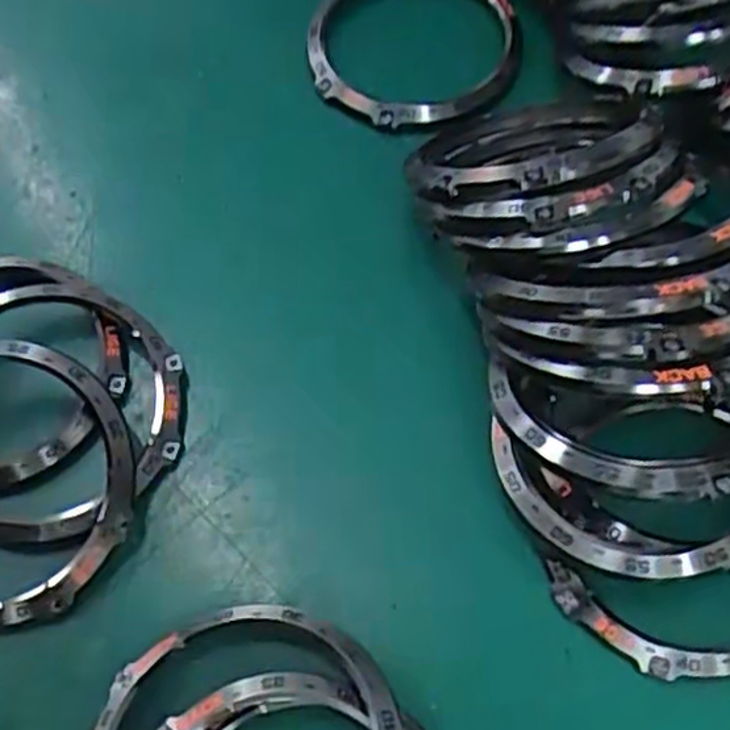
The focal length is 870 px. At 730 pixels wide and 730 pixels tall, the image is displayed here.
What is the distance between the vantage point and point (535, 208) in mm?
142

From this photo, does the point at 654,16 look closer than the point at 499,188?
No

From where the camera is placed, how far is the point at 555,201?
14.1cm

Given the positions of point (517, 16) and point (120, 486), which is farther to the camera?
point (517, 16)

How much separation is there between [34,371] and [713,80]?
0.134m

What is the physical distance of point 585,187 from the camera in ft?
0.461

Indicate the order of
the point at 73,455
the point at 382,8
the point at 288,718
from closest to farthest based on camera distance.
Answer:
the point at 288,718, the point at 73,455, the point at 382,8

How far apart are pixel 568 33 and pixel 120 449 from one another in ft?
0.403

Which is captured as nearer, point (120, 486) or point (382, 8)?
point (120, 486)

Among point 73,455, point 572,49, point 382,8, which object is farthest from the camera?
point 382,8

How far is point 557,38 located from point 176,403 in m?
0.111

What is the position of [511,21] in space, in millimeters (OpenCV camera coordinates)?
(32, -75, 191)

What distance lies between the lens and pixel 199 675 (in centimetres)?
13.3

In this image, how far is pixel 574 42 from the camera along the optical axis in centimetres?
18.0

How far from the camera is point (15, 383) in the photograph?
5.91 inches

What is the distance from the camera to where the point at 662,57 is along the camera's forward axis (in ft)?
0.549

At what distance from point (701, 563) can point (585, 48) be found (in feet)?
0.344

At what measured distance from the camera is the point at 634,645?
0.135m

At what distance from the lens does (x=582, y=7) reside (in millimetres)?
177

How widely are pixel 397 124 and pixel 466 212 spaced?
4.4cm

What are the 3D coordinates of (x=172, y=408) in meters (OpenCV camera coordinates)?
(-0.034, 0.008, 0.152)

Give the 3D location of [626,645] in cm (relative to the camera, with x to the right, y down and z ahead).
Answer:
(4.0, 4.3, 13.6)

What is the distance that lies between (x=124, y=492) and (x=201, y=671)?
0.032m
